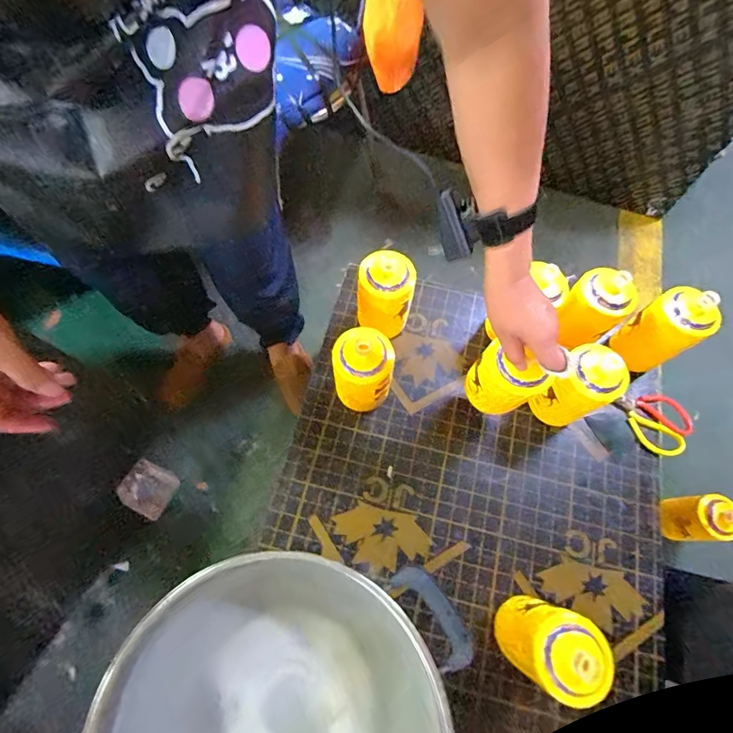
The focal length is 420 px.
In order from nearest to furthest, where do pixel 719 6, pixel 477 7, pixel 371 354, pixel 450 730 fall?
pixel 477 7, pixel 450 730, pixel 371 354, pixel 719 6

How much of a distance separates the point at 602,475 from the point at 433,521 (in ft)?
0.980

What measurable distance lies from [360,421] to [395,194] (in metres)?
0.866

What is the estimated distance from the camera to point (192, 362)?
3.426 feet

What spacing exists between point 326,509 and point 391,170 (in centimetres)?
105.0

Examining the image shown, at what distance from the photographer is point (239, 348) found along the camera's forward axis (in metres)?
1.140

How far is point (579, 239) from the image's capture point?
1.410 m

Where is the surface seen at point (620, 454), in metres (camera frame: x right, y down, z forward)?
(0.436, 0.152, 0.713)

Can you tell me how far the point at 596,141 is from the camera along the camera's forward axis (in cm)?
126.8

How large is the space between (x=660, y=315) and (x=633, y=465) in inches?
9.97

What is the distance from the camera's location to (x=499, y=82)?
0.297m

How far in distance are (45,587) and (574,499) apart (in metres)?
1.048

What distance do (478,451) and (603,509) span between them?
0.218m

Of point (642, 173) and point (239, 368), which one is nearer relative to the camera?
point (239, 368)

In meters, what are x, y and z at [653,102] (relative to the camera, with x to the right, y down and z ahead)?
(0.731, -0.674, 1.059)

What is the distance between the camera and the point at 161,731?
46.0cm

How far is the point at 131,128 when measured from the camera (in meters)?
0.421

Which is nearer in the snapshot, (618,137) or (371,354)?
(371,354)

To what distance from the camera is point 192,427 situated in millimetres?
1035

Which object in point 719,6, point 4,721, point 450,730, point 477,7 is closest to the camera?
point 477,7

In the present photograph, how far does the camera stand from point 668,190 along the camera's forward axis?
1.254m

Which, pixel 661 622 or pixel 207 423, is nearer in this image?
pixel 661 622

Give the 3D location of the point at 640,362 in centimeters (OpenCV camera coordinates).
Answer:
(49.6, -0.7, 75.1)
